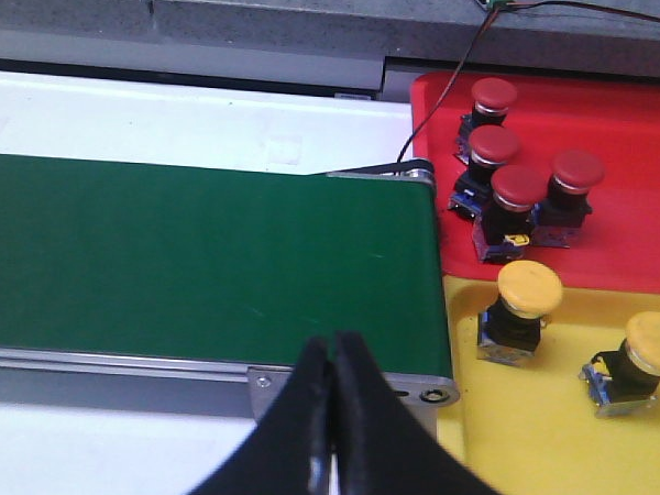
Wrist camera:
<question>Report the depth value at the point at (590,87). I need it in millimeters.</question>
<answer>about 528 millimeters</answer>
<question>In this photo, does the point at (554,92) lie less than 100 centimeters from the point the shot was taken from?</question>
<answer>yes</answer>
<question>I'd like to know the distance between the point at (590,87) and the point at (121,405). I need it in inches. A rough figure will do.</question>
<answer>about 20 inches</answer>
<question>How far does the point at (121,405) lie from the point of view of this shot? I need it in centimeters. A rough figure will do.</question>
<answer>about 34 centimeters</answer>
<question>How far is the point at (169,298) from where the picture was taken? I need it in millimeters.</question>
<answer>about 314 millimeters</answer>
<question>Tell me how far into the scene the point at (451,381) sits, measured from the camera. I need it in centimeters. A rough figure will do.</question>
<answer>about 29 centimeters</answer>
